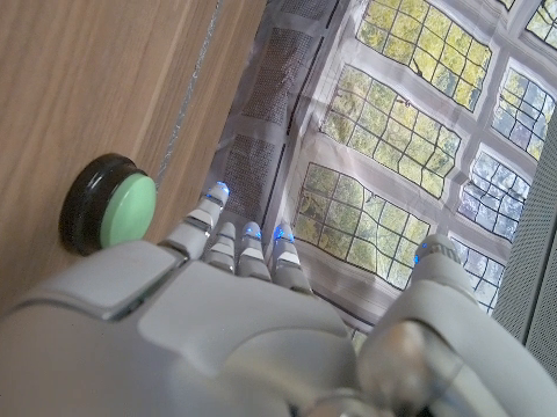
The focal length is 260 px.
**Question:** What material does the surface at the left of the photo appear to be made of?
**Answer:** Wood, or a wood-like material.

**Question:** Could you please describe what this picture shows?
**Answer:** A light grey robotic hand with small blue lights on its fingers reaches over a wooden surface with a green-topped button and a sheet of fabric printed with a window-like pattern.

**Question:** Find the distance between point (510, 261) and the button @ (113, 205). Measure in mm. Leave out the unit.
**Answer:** 1681

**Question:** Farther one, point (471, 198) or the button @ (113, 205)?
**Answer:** point (471, 198)

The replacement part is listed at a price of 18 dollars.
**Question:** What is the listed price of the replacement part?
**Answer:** The replacement part is listed at 18 dollars.

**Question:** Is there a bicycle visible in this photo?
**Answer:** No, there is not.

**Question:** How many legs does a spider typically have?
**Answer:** Eight legs.

